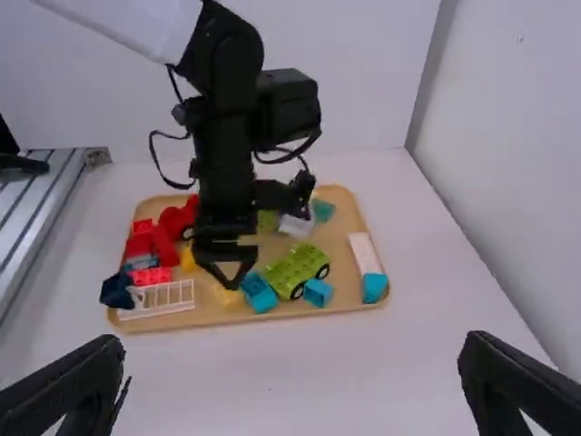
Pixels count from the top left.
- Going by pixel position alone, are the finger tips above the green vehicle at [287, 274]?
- No.
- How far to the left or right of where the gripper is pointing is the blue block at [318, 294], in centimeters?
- 3.2 cm right to line up with the blue block at [318, 294].
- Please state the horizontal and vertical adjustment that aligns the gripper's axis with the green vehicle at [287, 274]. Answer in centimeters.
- In the gripper's frame, pointing the fingers straight at the green vehicle at [287, 274] calls for a shift of 0.8 cm left and 20.4 cm down.
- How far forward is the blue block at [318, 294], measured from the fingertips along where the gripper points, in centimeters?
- Something like 30.8 cm.
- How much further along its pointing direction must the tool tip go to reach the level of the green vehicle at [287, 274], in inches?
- About 13.2 in along the axis.
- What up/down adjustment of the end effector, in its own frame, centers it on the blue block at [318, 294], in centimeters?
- The gripper's vertical error to the blue block at [318, 294], expressed in its own frame, is 21.6 cm down.
